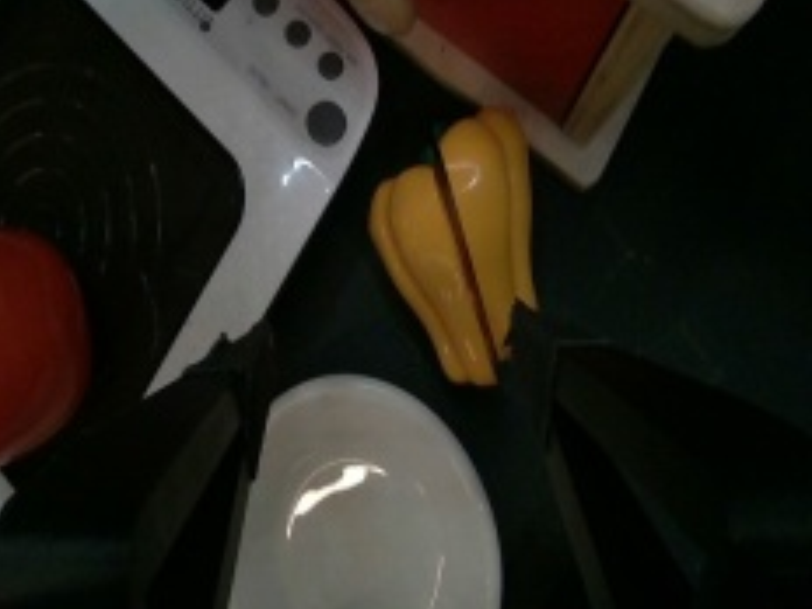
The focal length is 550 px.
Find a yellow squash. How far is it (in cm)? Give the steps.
Pixel: (488, 155)
Opposite edges: (380, 250), (530, 245)
Span in pixels = √((530 − 380)² + (250 − 245)²) = 150 px
Actual span ≈ 4.8 cm
Depth = focal length × actual span / span in pixels = 550 × 4.8 / 150 = 17.6 cm
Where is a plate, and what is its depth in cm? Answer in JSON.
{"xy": [369, 579], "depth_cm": 18.6}
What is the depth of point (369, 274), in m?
0.201
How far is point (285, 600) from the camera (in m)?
0.190
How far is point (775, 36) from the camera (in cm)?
18.9
